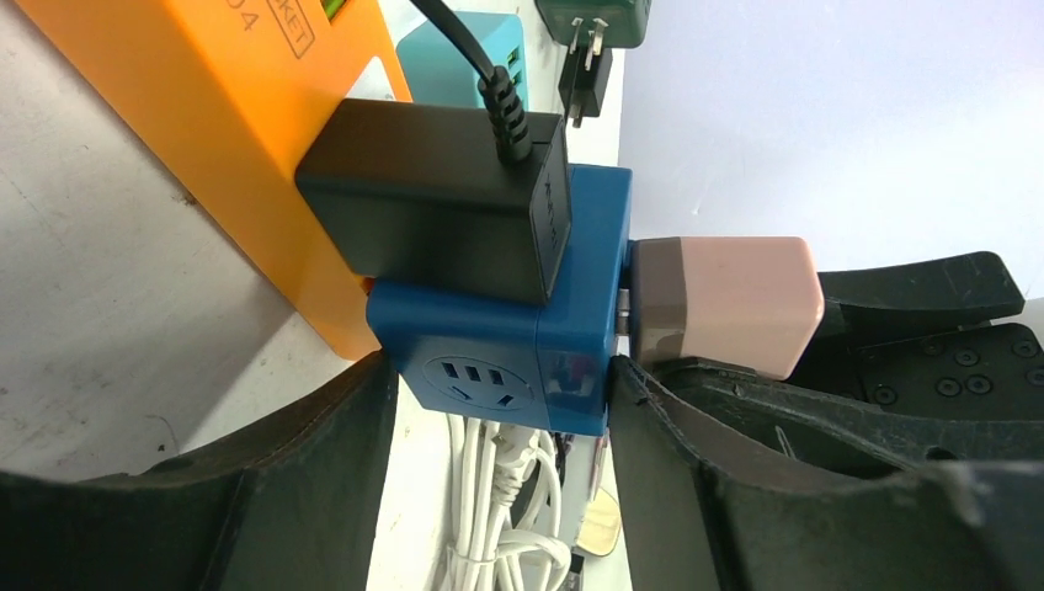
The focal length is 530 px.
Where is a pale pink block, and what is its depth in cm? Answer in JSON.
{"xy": [726, 302], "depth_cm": 12.9}
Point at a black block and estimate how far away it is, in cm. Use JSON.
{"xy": [431, 197], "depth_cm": 9.8}
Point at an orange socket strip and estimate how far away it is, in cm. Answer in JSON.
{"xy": [222, 123], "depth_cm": 9.4}
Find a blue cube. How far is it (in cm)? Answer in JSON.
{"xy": [493, 357], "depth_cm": 12.8}
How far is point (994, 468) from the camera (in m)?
0.034
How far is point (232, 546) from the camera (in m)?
0.063
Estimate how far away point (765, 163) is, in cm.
65.5
